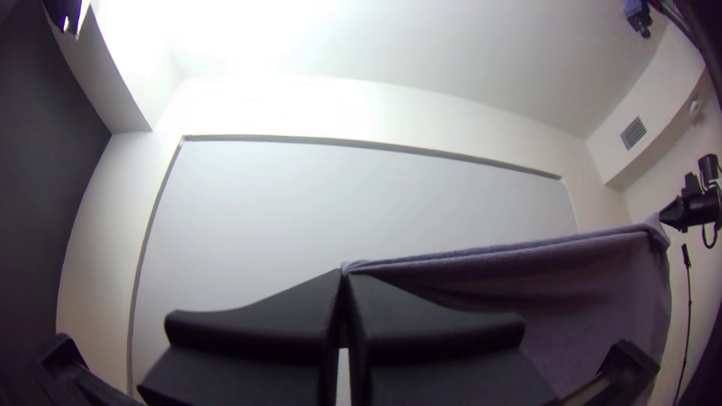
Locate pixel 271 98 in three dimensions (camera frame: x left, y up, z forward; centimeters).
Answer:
(31.8, 48.8, 105.5)

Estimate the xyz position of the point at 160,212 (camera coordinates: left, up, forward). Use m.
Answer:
(0.677, -0.016, 0.795)

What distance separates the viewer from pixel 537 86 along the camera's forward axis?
3.263 feet

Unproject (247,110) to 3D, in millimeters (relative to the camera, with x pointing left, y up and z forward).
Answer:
(410, 422, 1017)

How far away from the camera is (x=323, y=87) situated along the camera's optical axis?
3.630 feet

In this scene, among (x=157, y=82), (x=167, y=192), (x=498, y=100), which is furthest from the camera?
(x=498, y=100)

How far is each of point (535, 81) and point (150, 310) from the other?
6.493ft

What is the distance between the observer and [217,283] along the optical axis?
708mm

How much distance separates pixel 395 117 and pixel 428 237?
53.6 centimetres

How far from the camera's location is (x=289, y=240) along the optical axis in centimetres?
78.6

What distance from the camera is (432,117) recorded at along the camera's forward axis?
106.5 cm

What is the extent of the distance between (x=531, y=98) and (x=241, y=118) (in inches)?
59.06

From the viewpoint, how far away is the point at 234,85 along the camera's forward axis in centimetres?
110.2

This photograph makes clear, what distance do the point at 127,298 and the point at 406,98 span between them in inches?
56.36

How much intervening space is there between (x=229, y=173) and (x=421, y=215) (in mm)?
700

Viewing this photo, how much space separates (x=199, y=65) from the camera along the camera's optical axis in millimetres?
1041

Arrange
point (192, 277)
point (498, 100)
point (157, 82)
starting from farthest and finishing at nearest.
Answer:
point (498, 100)
point (157, 82)
point (192, 277)

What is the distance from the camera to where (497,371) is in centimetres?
3.4

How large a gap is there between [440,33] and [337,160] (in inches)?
29.25

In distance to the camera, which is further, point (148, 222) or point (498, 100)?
point (498, 100)

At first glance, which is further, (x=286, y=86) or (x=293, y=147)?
(x=286, y=86)

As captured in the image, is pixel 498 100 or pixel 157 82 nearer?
pixel 157 82

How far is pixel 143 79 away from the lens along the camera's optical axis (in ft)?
2.703
